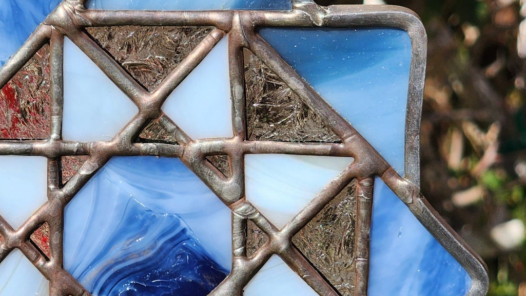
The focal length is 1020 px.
the amber textured glass triangle at column 149, row 48 depth estimate (mm) ... 282
the white glass triangle at column 288, row 182 real-world length (mm) ... 32
